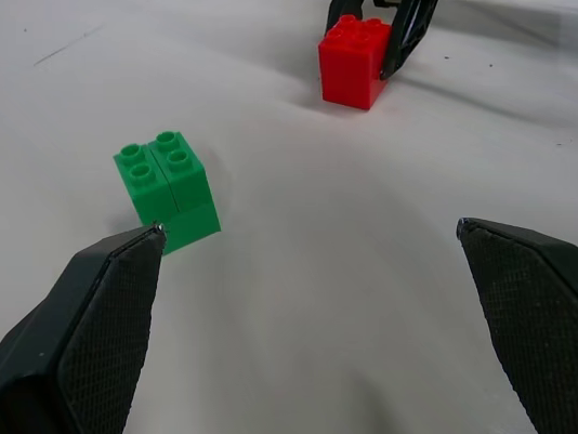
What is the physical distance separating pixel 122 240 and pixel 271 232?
0.364 feet

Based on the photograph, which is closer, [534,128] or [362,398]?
[362,398]

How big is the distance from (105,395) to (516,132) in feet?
0.77

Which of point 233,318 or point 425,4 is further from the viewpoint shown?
point 425,4

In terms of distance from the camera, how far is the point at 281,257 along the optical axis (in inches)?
7.17

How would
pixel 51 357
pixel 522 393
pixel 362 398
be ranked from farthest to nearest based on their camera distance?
pixel 362 398, pixel 522 393, pixel 51 357

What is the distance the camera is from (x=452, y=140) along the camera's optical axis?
9.09 inches

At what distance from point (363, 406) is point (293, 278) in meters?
0.06

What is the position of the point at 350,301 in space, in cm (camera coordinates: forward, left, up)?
(16.3, -2.3, -3.2)

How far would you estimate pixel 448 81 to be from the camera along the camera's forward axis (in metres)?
0.27

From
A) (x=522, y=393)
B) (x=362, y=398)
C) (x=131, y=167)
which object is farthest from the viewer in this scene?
(x=131, y=167)

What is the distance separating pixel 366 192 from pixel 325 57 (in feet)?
0.28

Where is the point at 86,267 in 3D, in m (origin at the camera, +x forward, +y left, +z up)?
(0.072, 0.035, -0.009)

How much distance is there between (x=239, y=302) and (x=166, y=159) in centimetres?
6.6

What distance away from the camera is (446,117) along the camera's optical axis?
246mm

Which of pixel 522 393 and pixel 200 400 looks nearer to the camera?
pixel 522 393

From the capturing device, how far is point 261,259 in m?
0.18

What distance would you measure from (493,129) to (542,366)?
19.1cm

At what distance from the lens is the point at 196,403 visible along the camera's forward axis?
5.38 inches

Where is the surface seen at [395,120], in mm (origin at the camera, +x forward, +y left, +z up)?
(247, -61, 55)

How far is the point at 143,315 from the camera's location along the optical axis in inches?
3.30

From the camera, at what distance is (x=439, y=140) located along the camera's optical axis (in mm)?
232

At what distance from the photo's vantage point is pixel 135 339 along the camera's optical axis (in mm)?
79
